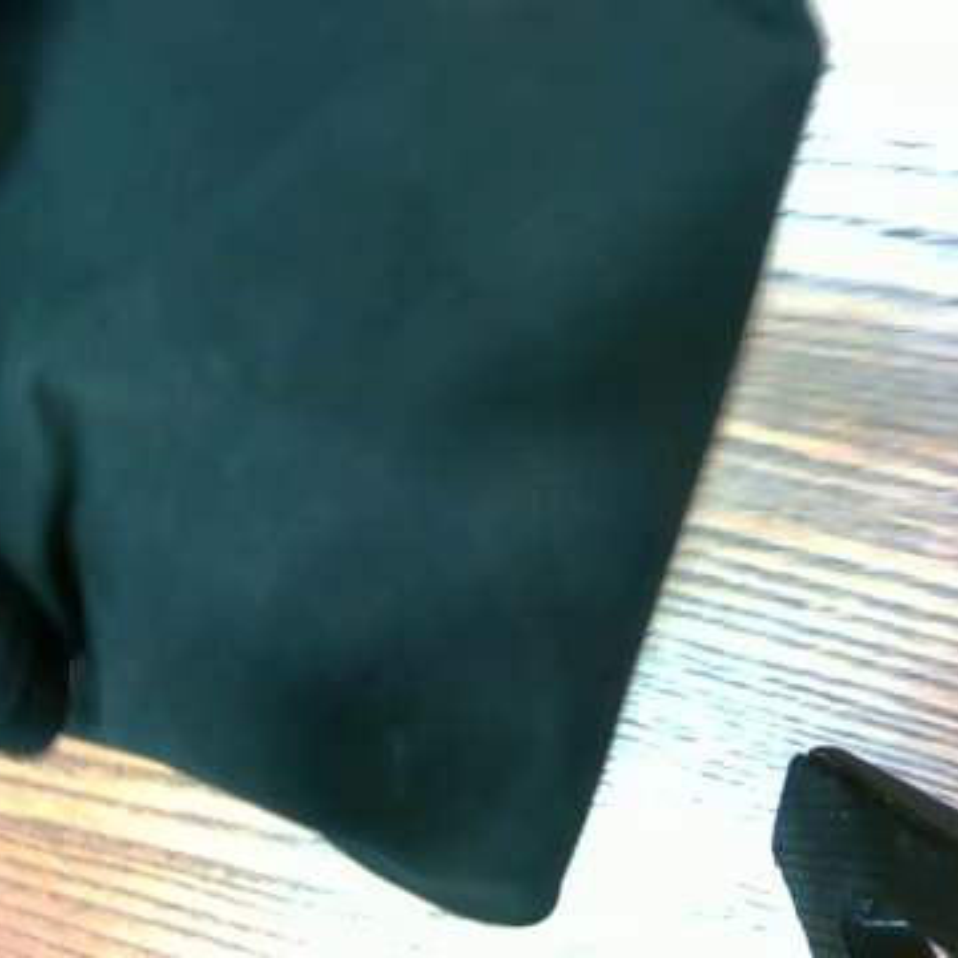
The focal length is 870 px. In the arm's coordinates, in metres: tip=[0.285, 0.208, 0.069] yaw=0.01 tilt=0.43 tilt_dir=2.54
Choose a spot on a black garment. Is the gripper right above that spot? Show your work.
Black garment: at (208, 304)
Where the gripper would land: (516, 589)
Error right in the picture ≈ -0.063 m
Error up in the picture ≈ 0.053 m
Picture right, in the arm's axes = (cos(yaw), sin(yaw)) = (cos(0.01), sin(0.01)) = (1.000, 0.010)
Picture up, in the arm's axes = (-sin(yaw), cos(yaw)) = (-0.010, 1.000)
Move = error right × picture right + error up × picture up = -0.063 × (1.000, 0.010) + 0.053 × (-0.010, 1.000) = (-0.064, 0.052) m
New position = tip + move = (0.285, 0.208) + (-0.064, 0.052) = (0.221, 0.260) m
Length of the move = √((-0.064)² + 0.052²) = 0.082 m
Lined up (within 0.02 m)? 0.082 ≥ 0.02, so no
